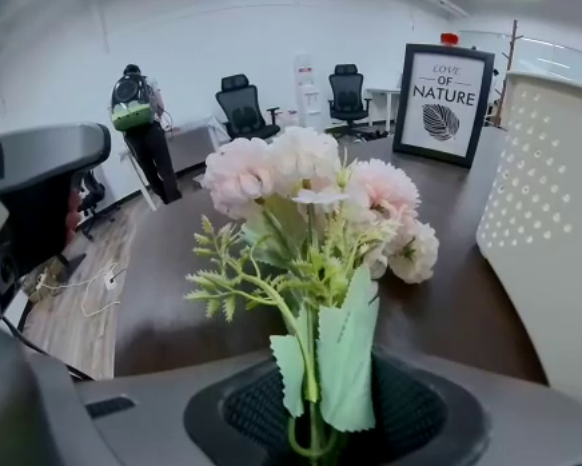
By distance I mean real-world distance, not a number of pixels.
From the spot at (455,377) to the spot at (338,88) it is 354 centimeters.
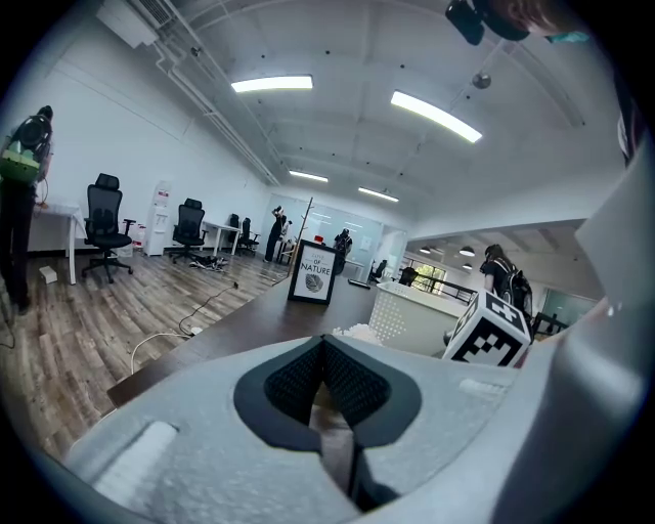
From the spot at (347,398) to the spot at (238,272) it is 327 centimeters.
